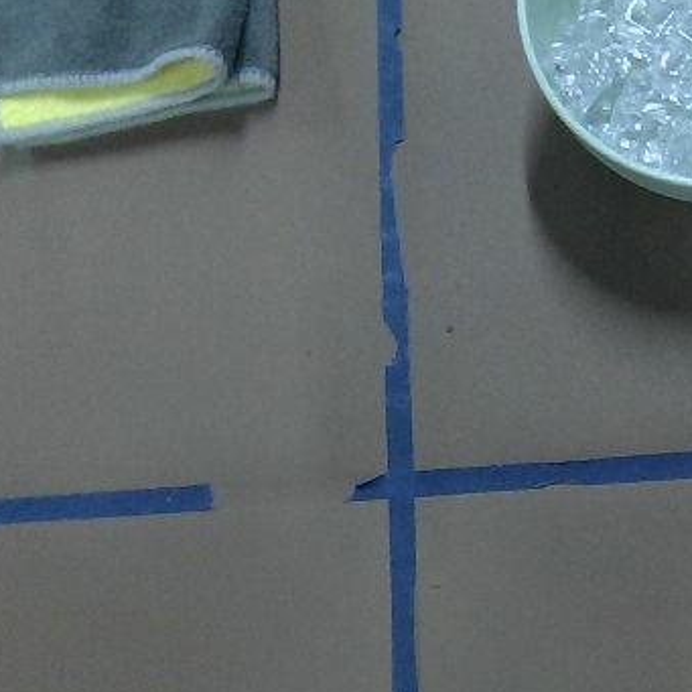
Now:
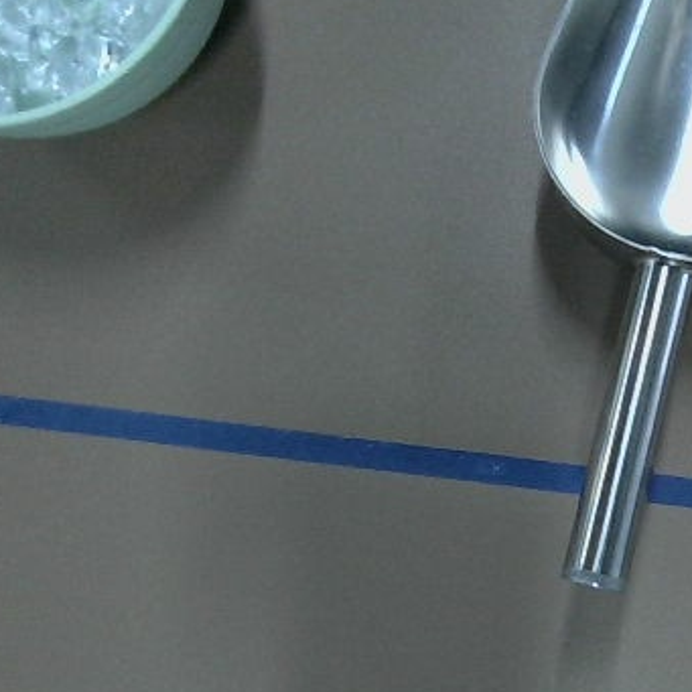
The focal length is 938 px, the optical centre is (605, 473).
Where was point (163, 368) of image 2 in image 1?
out of view
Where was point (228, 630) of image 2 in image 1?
out of view
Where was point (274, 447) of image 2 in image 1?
out of view
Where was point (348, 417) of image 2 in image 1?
out of view
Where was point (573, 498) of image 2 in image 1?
out of view
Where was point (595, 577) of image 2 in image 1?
out of view
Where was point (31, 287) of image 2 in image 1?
out of view
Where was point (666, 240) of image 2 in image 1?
out of view
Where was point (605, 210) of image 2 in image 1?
out of view
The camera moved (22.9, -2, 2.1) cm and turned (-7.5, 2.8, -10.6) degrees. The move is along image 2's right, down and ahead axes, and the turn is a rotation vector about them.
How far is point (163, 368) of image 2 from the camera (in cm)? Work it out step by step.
Same point in image 1: out of view, so can't triangulate
Depth by eye: about 31.4 cm
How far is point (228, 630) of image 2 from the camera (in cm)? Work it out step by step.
Same point in image 1: out of view, so can't triangulate
Depth by eye: about 31.5 cm
